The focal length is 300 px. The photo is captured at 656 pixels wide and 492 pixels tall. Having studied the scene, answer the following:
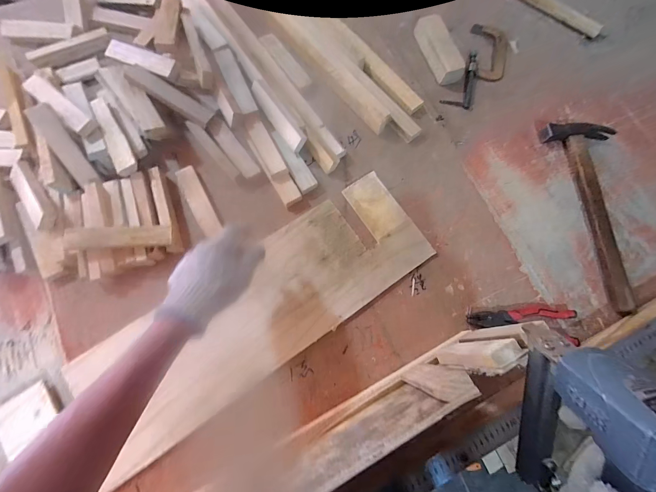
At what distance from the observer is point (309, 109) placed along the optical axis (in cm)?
59.1

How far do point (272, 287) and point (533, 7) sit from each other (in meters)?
0.967

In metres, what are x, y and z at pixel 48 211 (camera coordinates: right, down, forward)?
(-0.460, -0.056, 0.486)

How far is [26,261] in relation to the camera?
19.56 inches

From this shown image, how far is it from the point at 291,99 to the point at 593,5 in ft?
2.927

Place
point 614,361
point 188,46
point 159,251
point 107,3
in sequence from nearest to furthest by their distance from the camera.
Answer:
point 614,361 → point 159,251 → point 188,46 → point 107,3

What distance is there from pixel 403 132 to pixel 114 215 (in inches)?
22.07

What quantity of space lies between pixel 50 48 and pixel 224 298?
689mm

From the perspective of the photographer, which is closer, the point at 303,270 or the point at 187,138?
the point at 303,270

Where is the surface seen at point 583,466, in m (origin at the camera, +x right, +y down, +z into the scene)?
(0.233, 0.201, 0.269)

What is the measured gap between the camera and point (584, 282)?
578 mm

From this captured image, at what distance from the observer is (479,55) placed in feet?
2.258

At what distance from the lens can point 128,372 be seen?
275mm

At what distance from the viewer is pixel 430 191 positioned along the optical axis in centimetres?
59.6

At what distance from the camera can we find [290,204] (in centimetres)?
55.7

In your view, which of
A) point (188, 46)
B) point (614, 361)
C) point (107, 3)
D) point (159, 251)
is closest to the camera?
point (614, 361)

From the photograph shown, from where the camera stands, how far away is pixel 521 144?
2.102 ft

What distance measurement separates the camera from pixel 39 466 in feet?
0.748

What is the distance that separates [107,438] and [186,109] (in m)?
0.530

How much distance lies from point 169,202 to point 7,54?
455mm

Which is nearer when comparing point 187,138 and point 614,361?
point 614,361

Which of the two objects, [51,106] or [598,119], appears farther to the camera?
[598,119]

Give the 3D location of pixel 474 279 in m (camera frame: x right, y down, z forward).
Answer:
(0.273, 0.062, 0.549)
